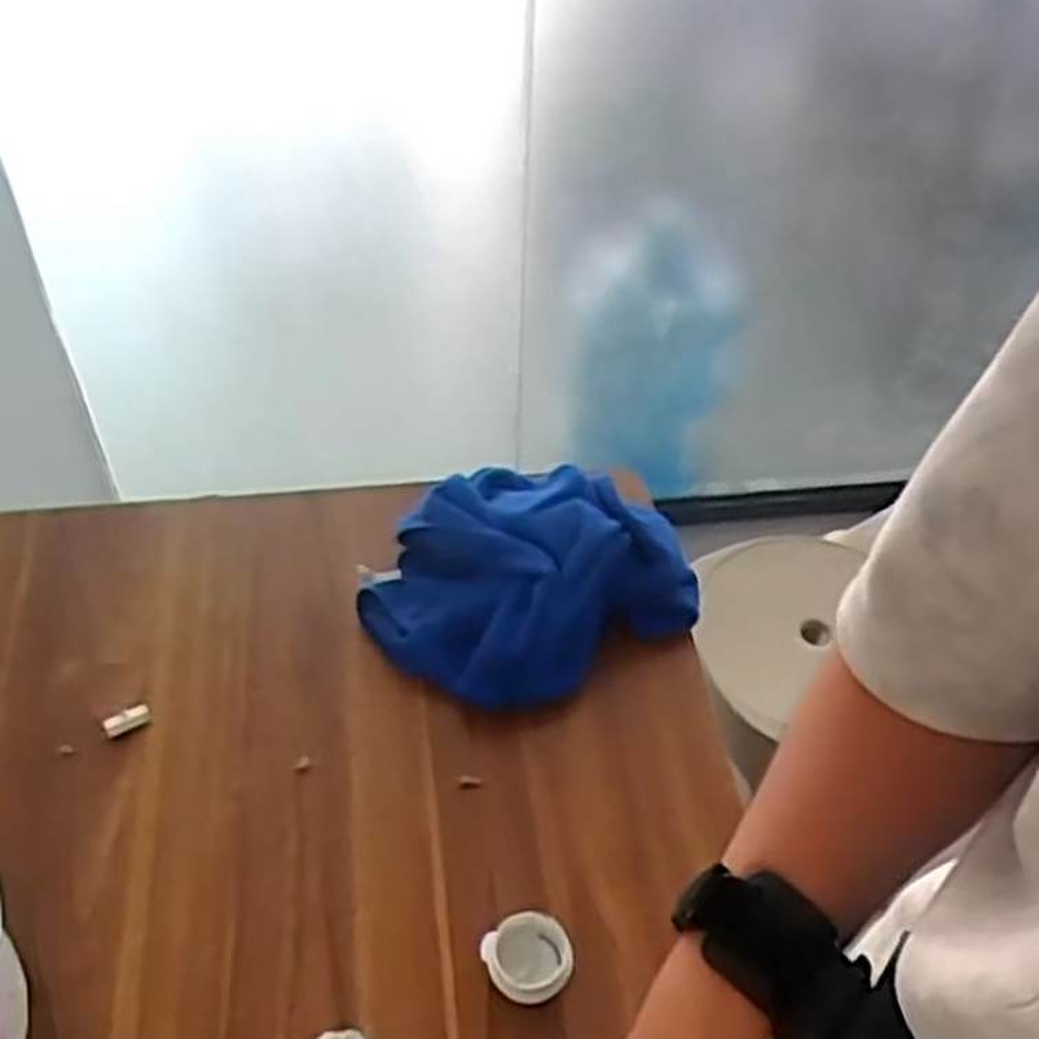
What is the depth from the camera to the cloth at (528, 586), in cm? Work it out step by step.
Opposite edges: (356, 593), (699, 593)
Physical size across the line of sight ~ 22.8 cm
Size in the image = 699 - 356 = 343 px
Focal length ~ 1090 px
Depth = focal length * physical size / size in the image = 1090 * 22.8 / 343 = 72.5 cm
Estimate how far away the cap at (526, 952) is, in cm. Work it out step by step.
Opposite edges: (530, 909), (530, 1007)
Physical size across the line of sight ~ 5.0 cm
Size in the image = 1007 - 909 = 98 px
Depth = focal length * physical size / size in the image = 1090 * 5.0 / 98 = 55.6 cm
